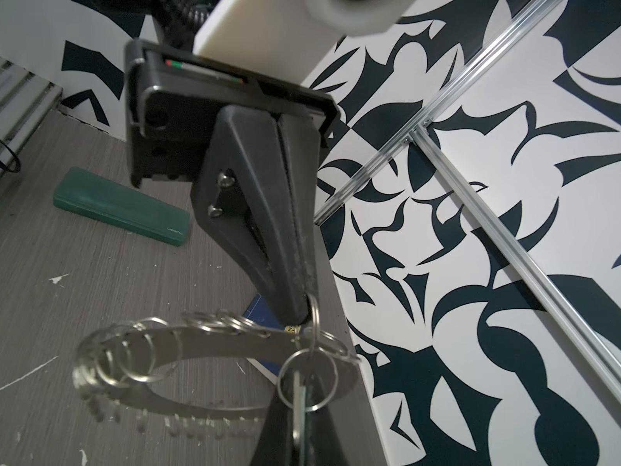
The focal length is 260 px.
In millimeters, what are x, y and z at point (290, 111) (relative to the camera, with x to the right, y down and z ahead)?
(-10, -51, 117)

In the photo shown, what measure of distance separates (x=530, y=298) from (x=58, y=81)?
98.3 cm

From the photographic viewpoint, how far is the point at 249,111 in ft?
0.33

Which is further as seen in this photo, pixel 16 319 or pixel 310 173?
pixel 16 319

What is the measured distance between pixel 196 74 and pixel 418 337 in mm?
654

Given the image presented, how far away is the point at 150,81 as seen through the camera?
85 millimetres

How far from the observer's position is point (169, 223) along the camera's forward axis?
1.551 ft

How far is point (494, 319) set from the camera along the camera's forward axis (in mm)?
520

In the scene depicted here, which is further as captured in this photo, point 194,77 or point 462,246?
point 462,246

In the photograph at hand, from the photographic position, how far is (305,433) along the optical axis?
0.07 m

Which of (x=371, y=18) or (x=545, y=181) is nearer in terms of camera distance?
(x=371, y=18)

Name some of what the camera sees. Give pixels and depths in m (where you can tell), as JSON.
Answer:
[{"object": "split ring", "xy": [307, 379]}, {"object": "keyring", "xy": [204, 343]}, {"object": "keys", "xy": [296, 407], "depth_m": 0.074}]

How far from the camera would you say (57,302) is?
0.32 m

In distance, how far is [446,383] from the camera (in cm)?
54.6

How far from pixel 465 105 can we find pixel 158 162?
2.537ft

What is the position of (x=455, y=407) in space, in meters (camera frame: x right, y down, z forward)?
(0.284, 0.322, 0.523)

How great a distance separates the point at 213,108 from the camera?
0.10 metres

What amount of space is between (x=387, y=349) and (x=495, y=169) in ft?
1.50
